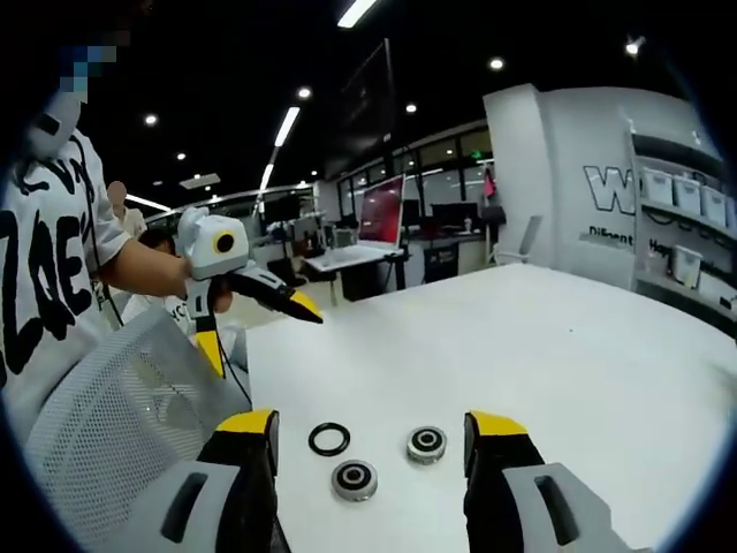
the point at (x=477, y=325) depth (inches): 18.8
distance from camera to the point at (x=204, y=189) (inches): 161.2
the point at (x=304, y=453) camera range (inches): 8.6
